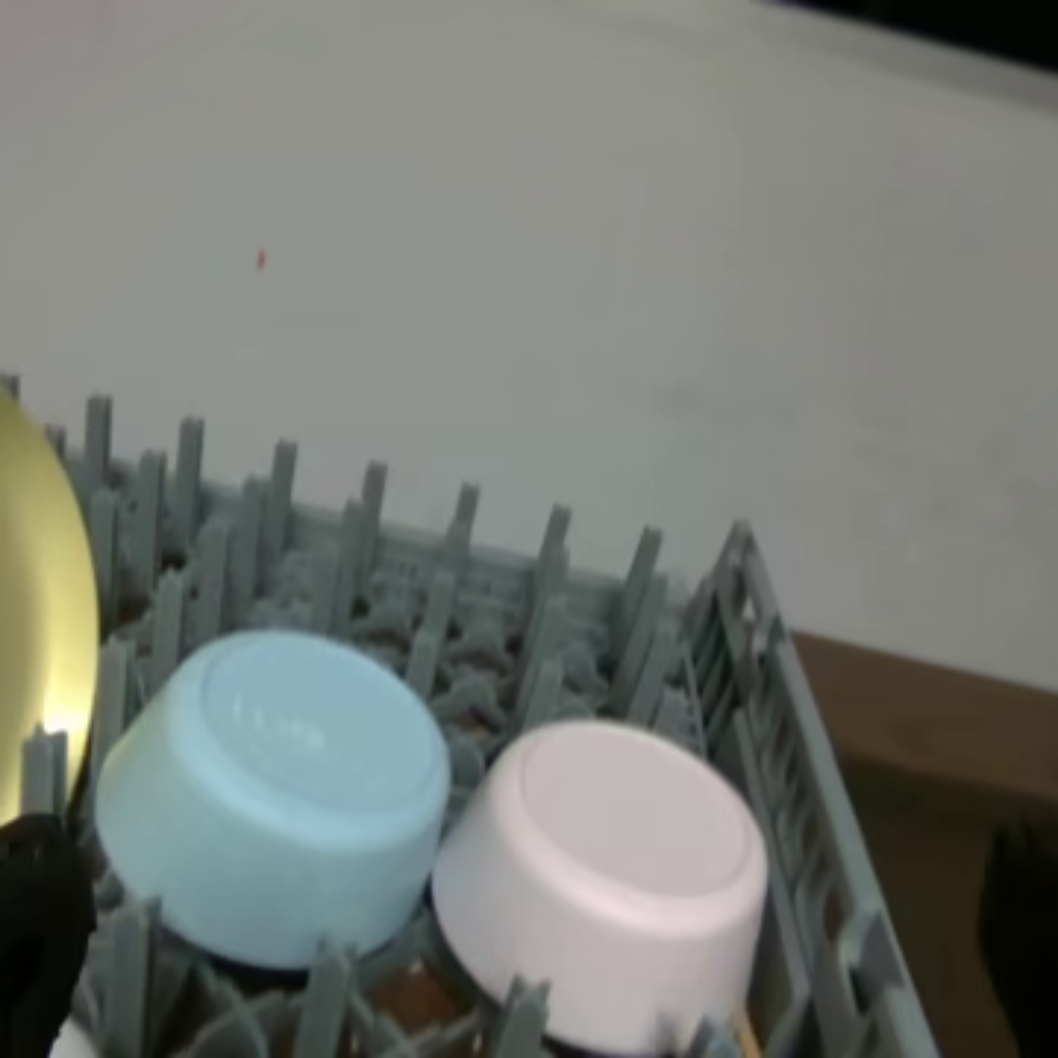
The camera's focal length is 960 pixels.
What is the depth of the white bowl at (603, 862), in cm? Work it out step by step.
Actual size ≈ 10.2 cm
Opposite edges: (471, 800), (747, 973)
Size in pixels = sqrt((747 - 471)^2 + (973 - 800)^2) = 326 px
Distance = focal length * actual size / size in pixels = 960 * 10.2 / 326 = 30.0 cm
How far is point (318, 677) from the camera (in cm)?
33.3
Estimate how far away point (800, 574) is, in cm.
66.1
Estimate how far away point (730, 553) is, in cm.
56.3
